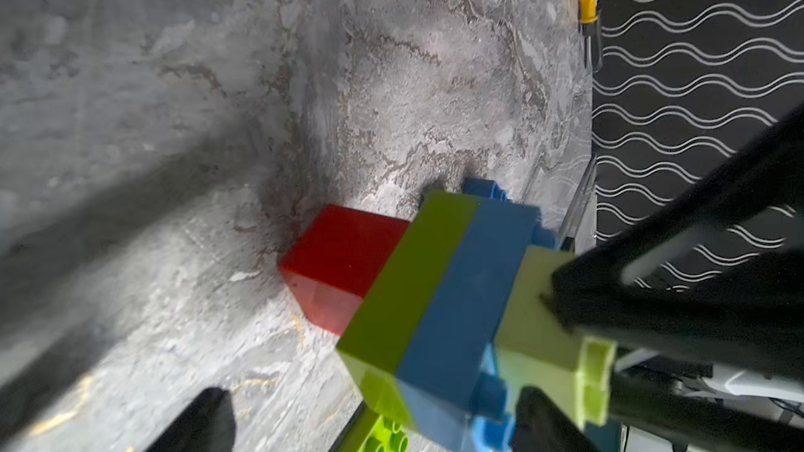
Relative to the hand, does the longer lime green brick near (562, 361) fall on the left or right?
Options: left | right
right
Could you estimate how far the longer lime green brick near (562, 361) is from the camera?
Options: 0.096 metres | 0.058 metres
0.096 metres
